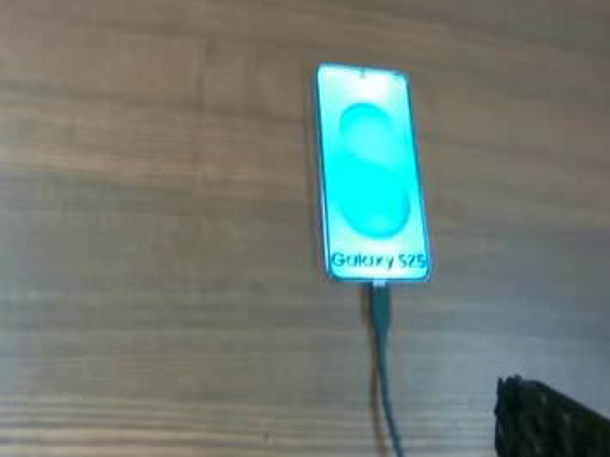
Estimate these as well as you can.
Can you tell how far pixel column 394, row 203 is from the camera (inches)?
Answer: 14.5 in
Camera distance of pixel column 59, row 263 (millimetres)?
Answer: 292 mm
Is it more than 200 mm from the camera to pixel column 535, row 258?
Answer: yep
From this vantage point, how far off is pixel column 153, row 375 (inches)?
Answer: 11.7 in
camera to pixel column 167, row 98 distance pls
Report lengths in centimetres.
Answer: 33.9 cm
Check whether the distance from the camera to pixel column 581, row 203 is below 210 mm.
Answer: nope
